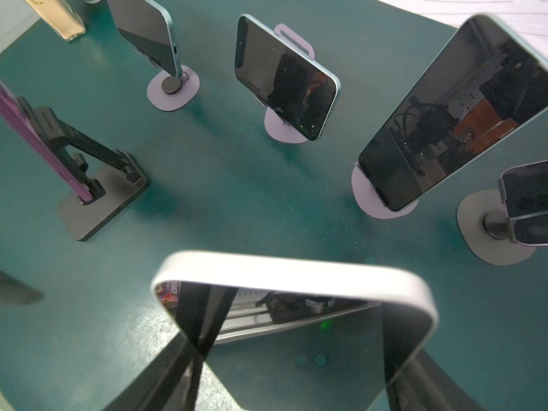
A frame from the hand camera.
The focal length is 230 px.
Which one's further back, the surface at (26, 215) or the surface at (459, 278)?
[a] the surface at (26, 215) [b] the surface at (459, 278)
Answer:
a
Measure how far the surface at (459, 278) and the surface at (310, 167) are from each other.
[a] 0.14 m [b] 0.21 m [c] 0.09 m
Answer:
b
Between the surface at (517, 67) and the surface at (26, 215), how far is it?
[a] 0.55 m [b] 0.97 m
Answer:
a
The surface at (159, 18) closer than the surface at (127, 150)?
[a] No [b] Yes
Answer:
b
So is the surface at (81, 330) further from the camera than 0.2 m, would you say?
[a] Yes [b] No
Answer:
a
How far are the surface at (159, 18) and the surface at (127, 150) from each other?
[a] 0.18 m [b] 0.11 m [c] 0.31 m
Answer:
a
